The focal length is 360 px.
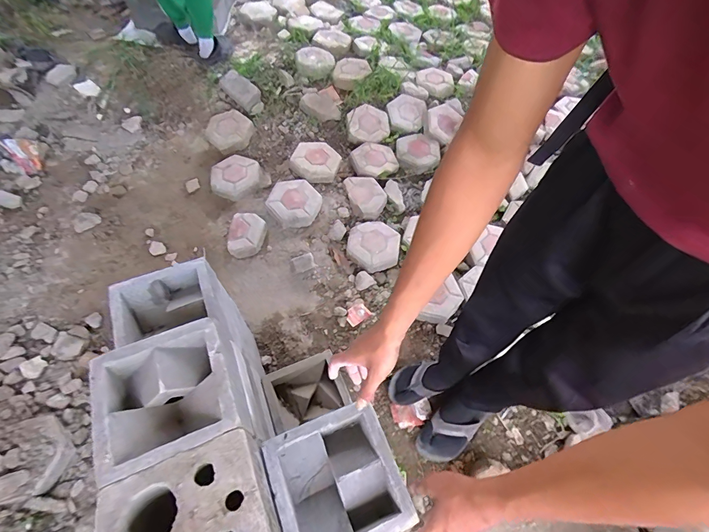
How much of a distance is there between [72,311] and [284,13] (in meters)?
2.19

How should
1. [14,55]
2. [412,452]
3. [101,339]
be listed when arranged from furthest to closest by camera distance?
[14,55] → [101,339] → [412,452]

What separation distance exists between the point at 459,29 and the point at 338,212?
1667 millimetres

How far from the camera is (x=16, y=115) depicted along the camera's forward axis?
140.6 cm

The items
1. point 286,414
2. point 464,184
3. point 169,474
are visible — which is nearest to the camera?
point 464,184

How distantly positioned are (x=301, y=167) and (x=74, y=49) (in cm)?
114.3

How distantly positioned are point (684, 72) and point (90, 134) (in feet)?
6.06

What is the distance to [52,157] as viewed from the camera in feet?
4.62

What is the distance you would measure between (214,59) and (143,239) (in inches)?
42.01

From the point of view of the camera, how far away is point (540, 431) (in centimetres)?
109.5

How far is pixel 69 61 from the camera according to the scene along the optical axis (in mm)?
1517

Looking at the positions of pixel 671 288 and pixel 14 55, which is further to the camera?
pixel 14 55

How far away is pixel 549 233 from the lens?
547 millimetres

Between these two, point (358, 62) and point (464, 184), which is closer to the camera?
point (464, 184)

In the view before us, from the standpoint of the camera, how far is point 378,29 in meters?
2.21

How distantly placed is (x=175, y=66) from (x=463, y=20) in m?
1.81

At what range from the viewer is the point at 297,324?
1235 mm

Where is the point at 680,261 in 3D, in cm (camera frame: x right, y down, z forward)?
(39.1, -0.6, 42.7)

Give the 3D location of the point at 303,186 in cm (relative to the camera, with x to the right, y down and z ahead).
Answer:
(-21.0, -32.7, 147.5)

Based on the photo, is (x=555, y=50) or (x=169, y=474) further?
(x=169, y=474)

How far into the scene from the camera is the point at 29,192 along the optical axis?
134.8 centimetres

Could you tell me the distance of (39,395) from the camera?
1.05 m

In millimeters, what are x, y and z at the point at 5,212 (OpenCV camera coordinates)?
(-1273, -194, 1300)
